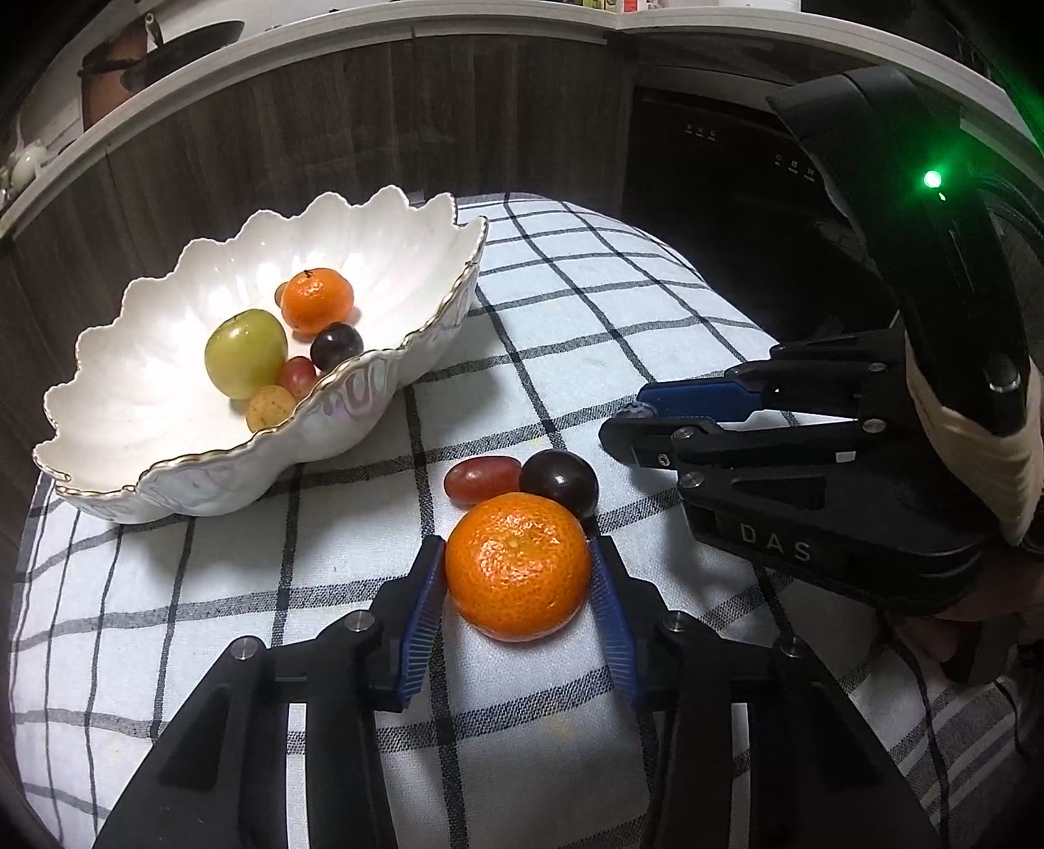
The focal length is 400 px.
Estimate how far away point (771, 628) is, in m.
0.111
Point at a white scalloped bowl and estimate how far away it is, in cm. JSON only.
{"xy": [393, 251], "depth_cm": 24.3}
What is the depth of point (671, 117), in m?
0.466
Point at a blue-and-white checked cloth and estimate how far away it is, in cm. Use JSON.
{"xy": [585, 311], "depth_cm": 23.6}
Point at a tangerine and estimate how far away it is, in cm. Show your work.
Position in the image: (516, 552)
Endpoints: (447, 586), (586, 547)
Size in the image = √((586 - 447)² + (586 - 547)²) = 144 px
True size ≈ 4.0 cm
Depth = focal length × true size / size in the image = 400 × 4.0 / 144 = 11.1 cm
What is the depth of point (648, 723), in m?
0.096
